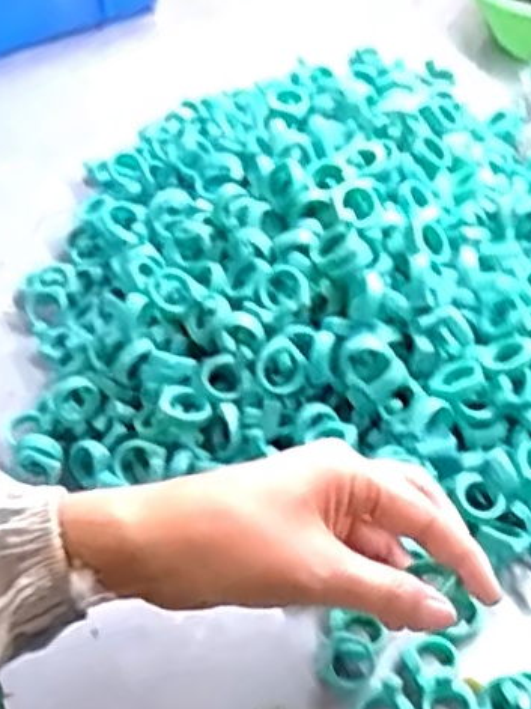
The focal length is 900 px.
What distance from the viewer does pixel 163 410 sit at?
1.615 feet

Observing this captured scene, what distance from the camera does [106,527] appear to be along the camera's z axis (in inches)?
12.68

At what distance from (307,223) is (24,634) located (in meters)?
0.297

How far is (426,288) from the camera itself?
49.8cm

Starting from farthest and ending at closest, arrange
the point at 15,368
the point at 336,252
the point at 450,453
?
1. the point at 15,368
2. the point at 336,252
3. the point at 450,453

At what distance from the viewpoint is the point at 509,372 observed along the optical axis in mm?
483

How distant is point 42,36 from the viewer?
0.934m

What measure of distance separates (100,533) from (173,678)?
13.8cm

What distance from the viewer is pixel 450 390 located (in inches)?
19.03

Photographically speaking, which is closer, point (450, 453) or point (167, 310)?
point (450, 453)

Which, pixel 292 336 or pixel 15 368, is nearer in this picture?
pixel 292 336

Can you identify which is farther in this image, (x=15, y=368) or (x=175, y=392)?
(x=15, y=368)

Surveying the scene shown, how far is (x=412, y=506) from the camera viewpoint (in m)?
0.352

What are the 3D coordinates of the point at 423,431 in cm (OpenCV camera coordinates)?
(8.3, 4.2, 47.3)

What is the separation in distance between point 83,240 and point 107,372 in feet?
0.553

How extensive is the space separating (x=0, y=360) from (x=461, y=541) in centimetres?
35.9

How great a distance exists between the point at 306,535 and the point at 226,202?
0.924 feet

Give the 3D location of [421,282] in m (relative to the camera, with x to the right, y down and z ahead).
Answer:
(0.084, -0.036, 0.497)

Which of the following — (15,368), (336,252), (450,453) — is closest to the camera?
(450,453)

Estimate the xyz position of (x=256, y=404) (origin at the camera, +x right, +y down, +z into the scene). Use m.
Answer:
(-0.005, 0.029, 0.500)

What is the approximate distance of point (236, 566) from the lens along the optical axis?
32.5 cm

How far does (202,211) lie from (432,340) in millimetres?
178

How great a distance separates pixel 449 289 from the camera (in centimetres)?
50.8
